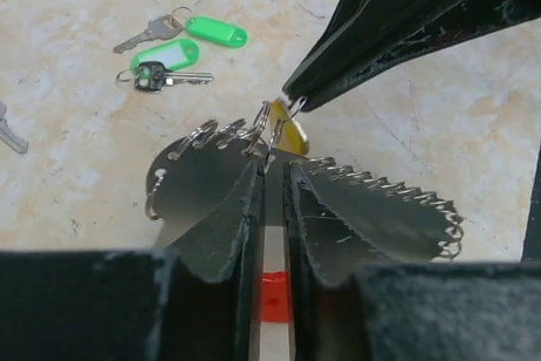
Compute the distance along the gripper's forward axis from the finger tips to the green tag located at 204,27. No need to be exact.
about 19 centimetres
Please say distance from gripper finger tip until the yellow tag located at 293,141. No need to be exact.
about 3 centimetres
For alignment with the green tag located at 204,27, is a left correction of the hand required? (yes/no)
yes
